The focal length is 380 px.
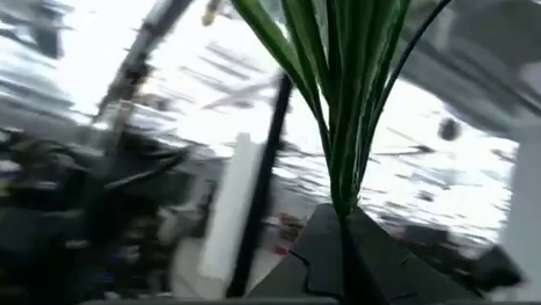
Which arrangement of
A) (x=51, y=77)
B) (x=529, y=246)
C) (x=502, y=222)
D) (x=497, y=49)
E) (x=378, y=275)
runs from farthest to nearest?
(x=51, y=77) → (x=502, y=222) → (x=529, y=246) → (x=497, y=49) → (x=378, y=275)

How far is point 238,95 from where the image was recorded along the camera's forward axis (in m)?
3.703

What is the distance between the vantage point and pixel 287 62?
0.097 m

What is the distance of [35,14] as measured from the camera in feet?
11.133

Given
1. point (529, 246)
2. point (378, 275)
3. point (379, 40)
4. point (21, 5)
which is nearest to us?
point (378, 275)

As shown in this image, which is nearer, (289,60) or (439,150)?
(289,60)

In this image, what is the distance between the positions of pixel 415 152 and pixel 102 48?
3.035 m

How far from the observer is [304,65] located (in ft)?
0.313

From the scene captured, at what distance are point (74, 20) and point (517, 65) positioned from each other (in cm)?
344.0

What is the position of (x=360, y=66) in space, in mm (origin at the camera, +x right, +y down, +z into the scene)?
(22, -21, 90)

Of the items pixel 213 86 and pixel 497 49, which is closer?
pixel 497 49

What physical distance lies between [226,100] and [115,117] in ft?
3.601

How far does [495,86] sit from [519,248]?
4.156 feet

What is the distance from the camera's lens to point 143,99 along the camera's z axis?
12.416 ft

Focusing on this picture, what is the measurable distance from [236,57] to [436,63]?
1.747 meters

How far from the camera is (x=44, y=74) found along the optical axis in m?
3.762

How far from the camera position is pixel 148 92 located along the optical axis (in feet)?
12.281

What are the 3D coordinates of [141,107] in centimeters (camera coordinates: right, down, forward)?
(-123.5, -43.7, 379.9)

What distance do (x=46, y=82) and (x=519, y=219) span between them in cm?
438.1

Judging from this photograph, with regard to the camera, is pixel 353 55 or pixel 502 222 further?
pixel 502 222

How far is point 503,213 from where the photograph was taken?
290.5 cm

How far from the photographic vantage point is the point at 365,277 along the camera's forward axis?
72mm

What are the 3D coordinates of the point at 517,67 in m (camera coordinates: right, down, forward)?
(1.616, -0.557, 2.306)
